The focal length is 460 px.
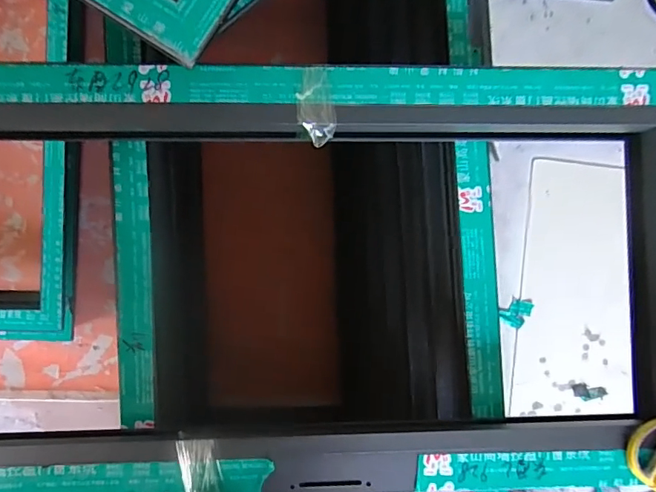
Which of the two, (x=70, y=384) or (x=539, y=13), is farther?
(x=539, y=13)

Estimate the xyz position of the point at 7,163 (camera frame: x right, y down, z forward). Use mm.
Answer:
(-843, -212, 1148)

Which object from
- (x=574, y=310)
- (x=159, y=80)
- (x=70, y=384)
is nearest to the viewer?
(x=159, y=80)

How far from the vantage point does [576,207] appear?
4.490 ft

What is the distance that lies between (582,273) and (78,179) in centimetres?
138.3

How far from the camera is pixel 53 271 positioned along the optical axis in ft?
3.10

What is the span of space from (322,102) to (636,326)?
1.592 feet

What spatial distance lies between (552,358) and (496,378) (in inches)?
37.85

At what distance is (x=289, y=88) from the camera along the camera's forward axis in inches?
20.96

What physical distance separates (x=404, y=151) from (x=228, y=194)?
1.16m

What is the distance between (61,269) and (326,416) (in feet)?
2.41

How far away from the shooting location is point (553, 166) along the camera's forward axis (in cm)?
138.0

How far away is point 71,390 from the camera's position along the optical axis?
3.504 ft

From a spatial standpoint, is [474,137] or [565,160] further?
[565,160]

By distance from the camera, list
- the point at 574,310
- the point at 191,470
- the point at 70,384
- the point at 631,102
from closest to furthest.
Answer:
the point at 191,470 → the point at 631,102 → the point at 70,384 → the point at 574,310

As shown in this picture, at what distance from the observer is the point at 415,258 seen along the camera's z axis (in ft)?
2.38

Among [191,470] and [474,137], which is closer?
[191,470]

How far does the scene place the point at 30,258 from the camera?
1.15 m

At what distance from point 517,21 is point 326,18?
0.58 m

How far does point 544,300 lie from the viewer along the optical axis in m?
1.45

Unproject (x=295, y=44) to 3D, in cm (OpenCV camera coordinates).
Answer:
(-9.3, -51.3, 124.9)

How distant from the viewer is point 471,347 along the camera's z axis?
598mm

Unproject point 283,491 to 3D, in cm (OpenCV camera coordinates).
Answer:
(-4.9, 27.0, 47.2)
